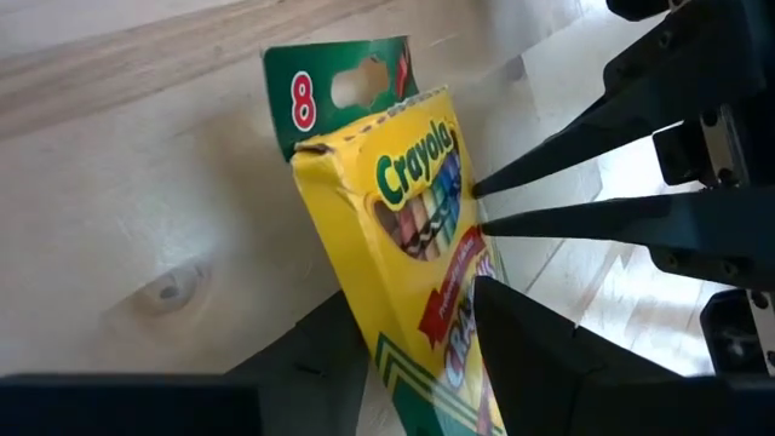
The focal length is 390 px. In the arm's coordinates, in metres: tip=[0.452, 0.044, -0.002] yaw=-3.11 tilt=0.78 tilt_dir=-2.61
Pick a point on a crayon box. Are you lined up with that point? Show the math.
Crayon box: pixel (400, 242)
Spot straight below the gripper: (427, 290)
Error right in the picture ≈ -0.023 m
Error up in the picture ≈ 0.015 m
Picture right, in the arm's axes = (cos(yaw), sin(yaw)) = (cos(-3.11), sin(-3.11)) = (-1.000, -0.032)
Picture up, in the arm's axes = (-sin(yaw), cos(yaw)) = (0.032, -1.000)
Move = error right × picture right + error up × picture up = -0.023 × (-1.000, -0.032) + 0.015 × (0.032, -1.000) = (0.023, -0.014) m
Goal = tip + move = (0.452, 0.044) + (0.023, -0.014) = (0.475, 0.030) m
Distance to move = √(0.023² + (-0.014)²) = 0.027 m
Lined up (within 0.02 m)? 0.027 ≥ 0.02, so no
